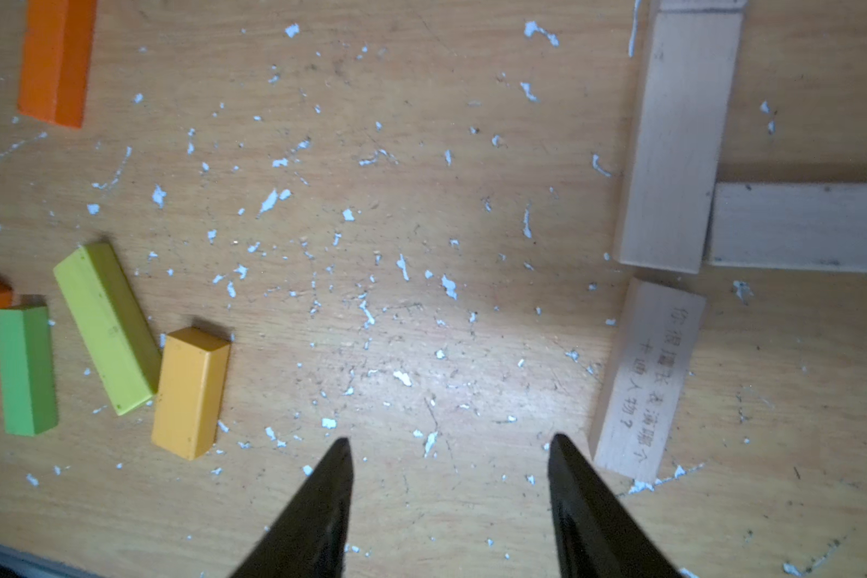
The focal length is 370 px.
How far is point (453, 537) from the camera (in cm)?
18.3
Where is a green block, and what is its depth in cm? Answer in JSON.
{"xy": [23, 328], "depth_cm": 22.3}
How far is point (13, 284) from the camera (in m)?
0.240
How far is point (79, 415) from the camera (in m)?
0.235
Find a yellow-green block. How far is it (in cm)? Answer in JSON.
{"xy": [92, 281], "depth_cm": 20.6}
